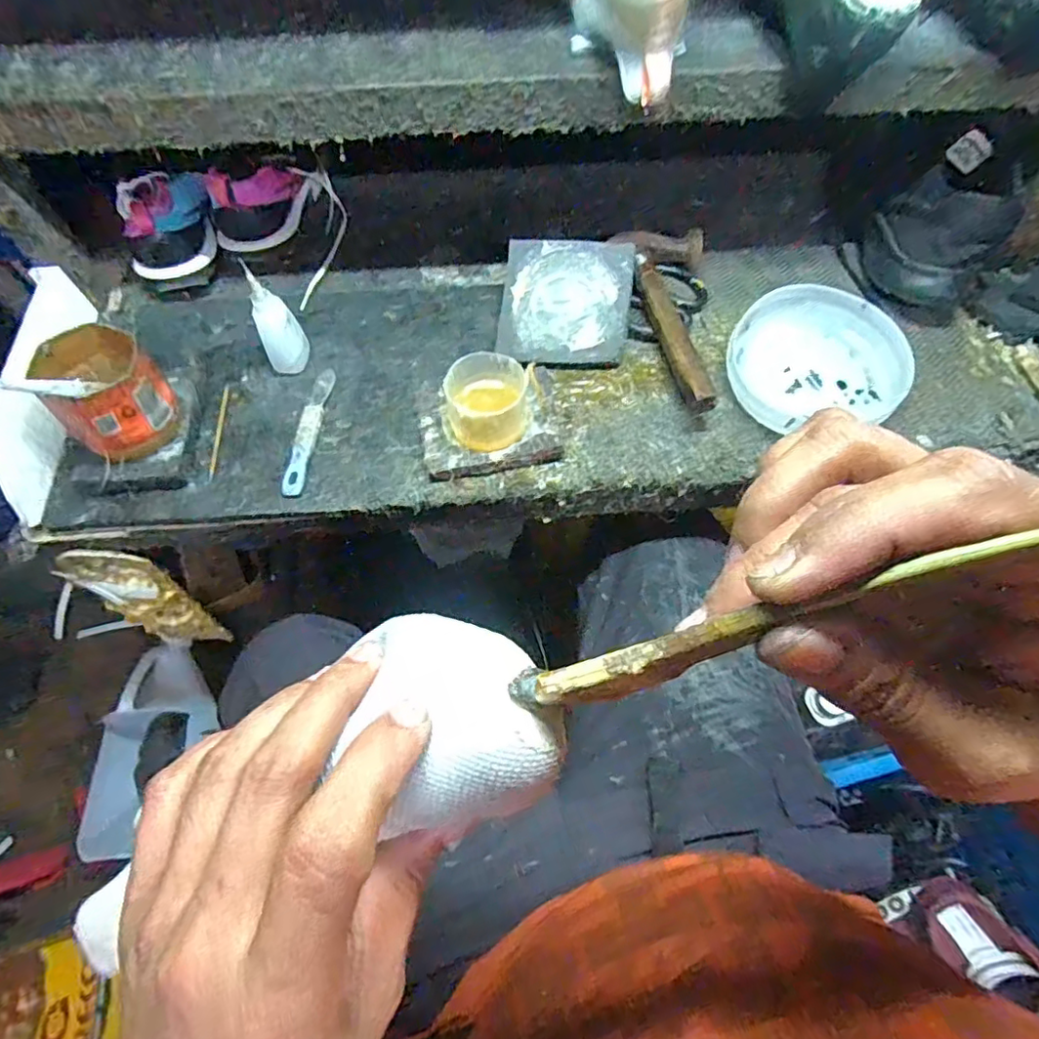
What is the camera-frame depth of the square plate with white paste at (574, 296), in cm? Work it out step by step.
Edge pixels: (501, 303), (630, 303)
Actual span across the line of sight ≈ 11.9 cm
Span in pixels = 630 - 501 = 129 px
Focal length ≈ 590 px
Distance from the camera = focal length · actual span / span in pixels = 590 · 11.9 / 129 = 54.4 cm
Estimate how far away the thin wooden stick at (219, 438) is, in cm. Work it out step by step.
Edge pixels: (228, 386), (210, 478)
Actual span across the line of sight ≈ 8.2 cm
Span in pixels = √((228 - 210)² + (478 - 386)²) = 94 px
Distance from the camera = focal length · actual span / span in pixels = 590 · 8.2 / 94 = 51.5 cm
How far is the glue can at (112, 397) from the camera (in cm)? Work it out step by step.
Edge pixels: (58, 334), (156, 452)
Actual span across the line of sight ≈ 12.5 cm
Span in pixels = √((156 - 58)² + (452 - 334)²) = 153 px
Distance from the camera = focal length · actual span / span in pixels = 590 · 12.5 / 153 = 48.2 cm
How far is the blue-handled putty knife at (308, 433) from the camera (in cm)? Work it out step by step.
Edge pixels: (326, 369), (287, 498)
Actual span across the line of sight ≈ 11.9 cm
Span in pixels = √((326 - 287)² + (498 - 369)²) = 135 px
Distance from the camera = focal length · actual span / span in pixels = 590 · 11.9 / 135 = 52.0 cm
